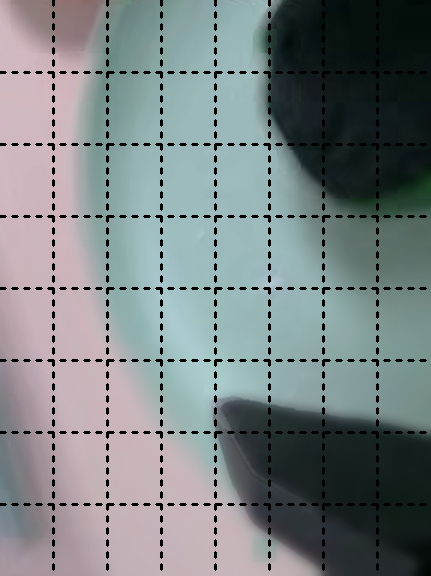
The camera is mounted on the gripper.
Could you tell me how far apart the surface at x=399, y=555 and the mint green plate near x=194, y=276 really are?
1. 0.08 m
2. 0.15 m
2
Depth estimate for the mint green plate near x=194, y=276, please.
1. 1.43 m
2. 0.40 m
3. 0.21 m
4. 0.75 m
3
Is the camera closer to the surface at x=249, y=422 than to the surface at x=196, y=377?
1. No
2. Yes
2
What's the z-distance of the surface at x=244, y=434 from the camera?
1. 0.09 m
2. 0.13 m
1
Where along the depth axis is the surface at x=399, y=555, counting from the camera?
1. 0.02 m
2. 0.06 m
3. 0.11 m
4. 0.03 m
2
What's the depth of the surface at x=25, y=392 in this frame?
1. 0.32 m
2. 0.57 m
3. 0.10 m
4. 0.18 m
1
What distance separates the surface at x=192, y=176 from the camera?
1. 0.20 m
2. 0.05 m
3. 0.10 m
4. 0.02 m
1
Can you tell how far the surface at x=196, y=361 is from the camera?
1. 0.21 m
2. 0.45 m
1
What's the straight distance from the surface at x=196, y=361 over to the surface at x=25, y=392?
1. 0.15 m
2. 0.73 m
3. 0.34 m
1
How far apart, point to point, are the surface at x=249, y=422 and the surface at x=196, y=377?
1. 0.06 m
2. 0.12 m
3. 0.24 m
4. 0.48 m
2
